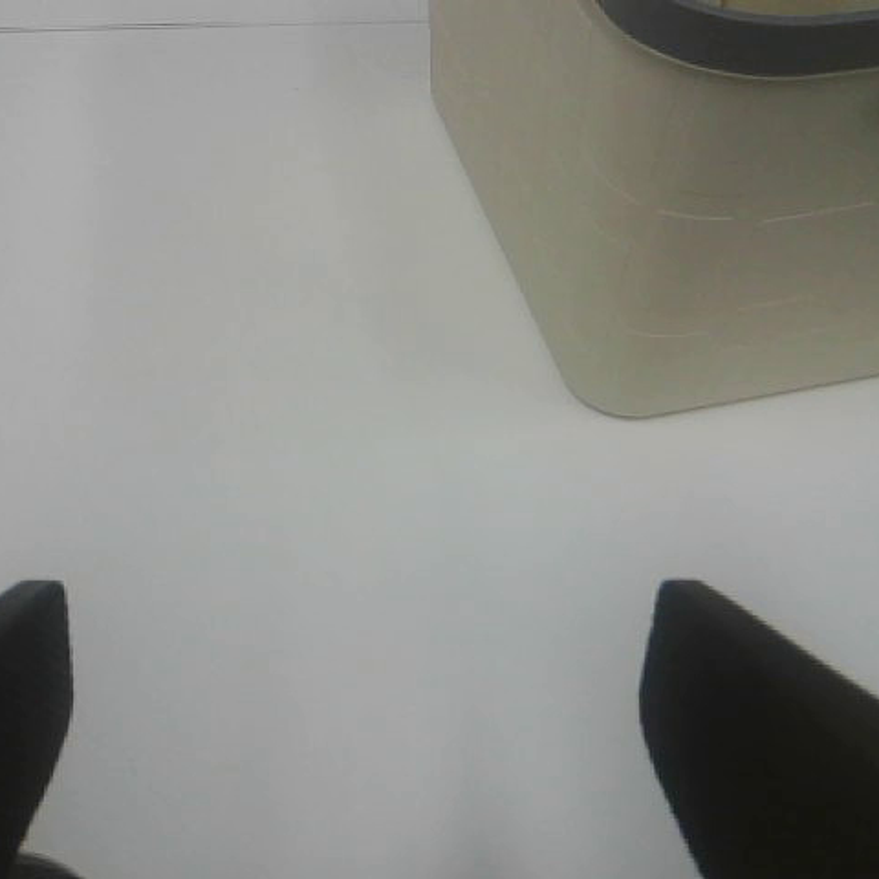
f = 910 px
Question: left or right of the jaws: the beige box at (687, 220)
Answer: right

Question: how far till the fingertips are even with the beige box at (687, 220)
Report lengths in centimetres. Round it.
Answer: ~24 cm

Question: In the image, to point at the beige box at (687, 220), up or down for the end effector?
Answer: up

